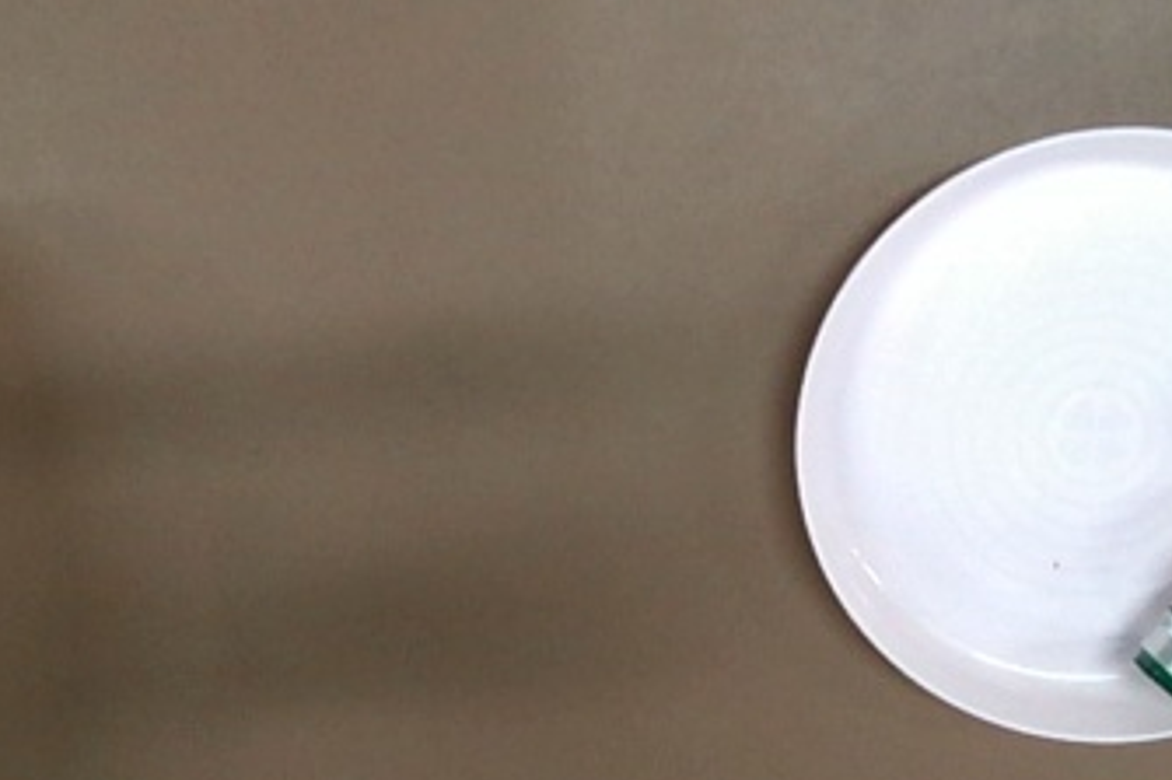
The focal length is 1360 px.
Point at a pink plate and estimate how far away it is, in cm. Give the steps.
Location: (1065, 421)
Edges: (1121, 131), (1121, 743)
Size in pixels = 743 - 131 = 612 px
Physical size ≈ 18.5 cm
Depth = focal length × physical size / size in pixels = 1360 × 18.5 / 612 = 41.1 cm
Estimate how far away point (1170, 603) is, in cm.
41.6
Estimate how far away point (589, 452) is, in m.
0.436
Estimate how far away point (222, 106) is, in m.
0.432
